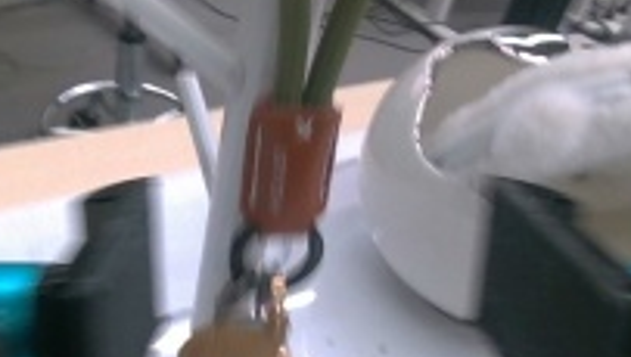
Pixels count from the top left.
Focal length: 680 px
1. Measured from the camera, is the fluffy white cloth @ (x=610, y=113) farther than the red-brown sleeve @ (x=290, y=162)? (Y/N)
Y
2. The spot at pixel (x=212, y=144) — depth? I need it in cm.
21.4 cm
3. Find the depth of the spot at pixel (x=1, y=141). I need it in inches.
51.9 in
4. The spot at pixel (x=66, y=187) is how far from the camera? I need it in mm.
336 mm
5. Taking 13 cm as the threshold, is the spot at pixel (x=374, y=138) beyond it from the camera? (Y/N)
Y
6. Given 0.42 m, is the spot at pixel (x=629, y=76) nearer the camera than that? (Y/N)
Y
